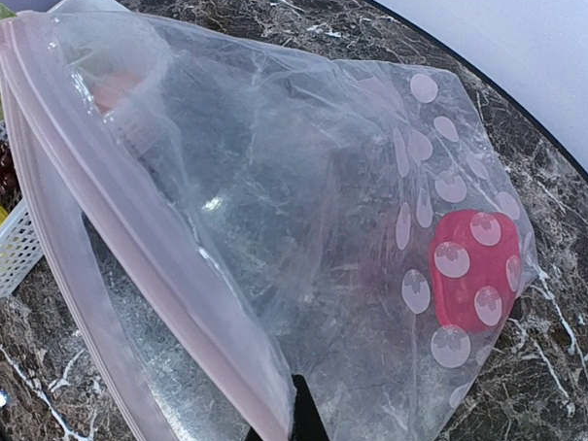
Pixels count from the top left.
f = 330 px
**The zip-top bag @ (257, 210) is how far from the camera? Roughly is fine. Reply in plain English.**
298 millimeters, roughly.

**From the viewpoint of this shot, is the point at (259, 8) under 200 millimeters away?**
no

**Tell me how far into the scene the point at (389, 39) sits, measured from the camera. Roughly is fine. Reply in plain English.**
Estimated at 356 millimeters.

